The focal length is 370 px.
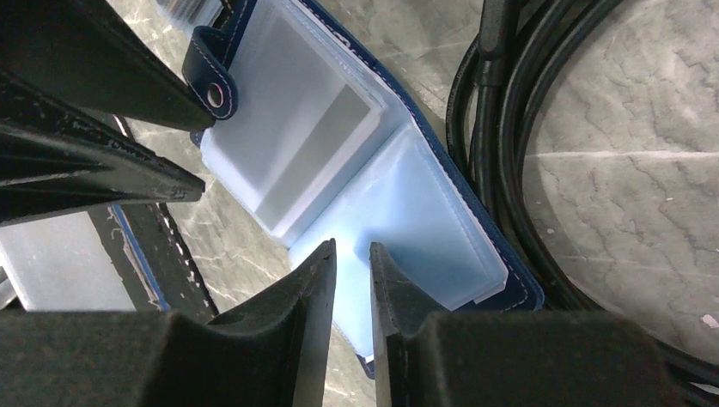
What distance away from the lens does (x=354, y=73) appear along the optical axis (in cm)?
13.2

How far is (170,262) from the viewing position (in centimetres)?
27.9

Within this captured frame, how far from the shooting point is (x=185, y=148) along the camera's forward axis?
0.228 meters

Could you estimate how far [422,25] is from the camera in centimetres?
12.8

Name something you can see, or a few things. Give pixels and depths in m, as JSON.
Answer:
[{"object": "card", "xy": [290, 140], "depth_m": 0.155}]

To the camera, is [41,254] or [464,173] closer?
[464,173]

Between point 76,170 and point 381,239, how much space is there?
4.31 inches

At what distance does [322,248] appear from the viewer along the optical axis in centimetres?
13.2

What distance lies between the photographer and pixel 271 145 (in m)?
0.161

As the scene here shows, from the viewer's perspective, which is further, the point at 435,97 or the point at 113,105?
the point at 113,105

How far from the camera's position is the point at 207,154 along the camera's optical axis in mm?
183

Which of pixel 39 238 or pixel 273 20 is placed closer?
pixel 273 20

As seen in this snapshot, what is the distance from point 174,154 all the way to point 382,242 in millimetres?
163

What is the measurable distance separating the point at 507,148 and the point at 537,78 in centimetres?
2.1

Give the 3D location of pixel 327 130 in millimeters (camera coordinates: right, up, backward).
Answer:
(-12, 28, -143)

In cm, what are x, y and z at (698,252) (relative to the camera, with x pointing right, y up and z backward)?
(9.6, -1.4, -10.2)

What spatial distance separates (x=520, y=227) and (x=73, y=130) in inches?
5.51

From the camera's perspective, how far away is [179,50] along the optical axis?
8.08 inches
